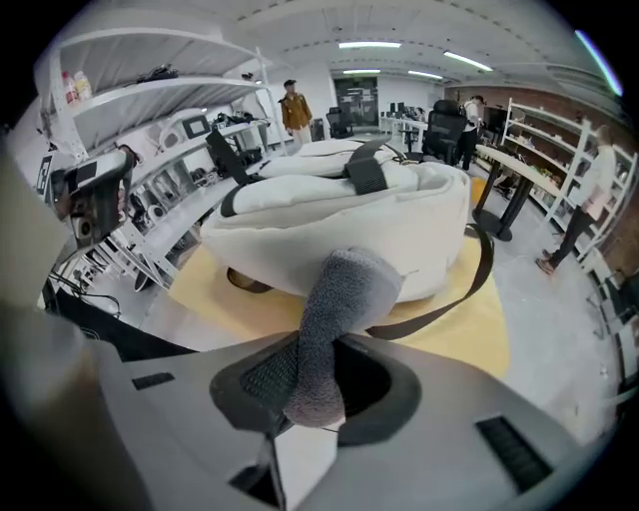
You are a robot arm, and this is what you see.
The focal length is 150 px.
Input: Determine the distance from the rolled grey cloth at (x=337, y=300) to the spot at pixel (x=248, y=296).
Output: Roughly 184 mm.
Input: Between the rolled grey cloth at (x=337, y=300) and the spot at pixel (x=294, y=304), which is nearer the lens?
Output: The rolled grey cloth at (x=337, y=300).
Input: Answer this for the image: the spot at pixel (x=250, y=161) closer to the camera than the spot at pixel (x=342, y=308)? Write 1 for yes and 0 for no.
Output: 0
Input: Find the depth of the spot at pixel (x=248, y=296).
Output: Roughly 227 mm.
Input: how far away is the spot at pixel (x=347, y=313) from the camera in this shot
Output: Roughly 99 mm.
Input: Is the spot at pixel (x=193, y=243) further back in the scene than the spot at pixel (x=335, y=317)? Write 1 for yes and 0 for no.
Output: 1
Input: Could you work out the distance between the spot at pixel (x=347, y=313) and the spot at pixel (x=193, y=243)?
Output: Roughly 1600 mm.
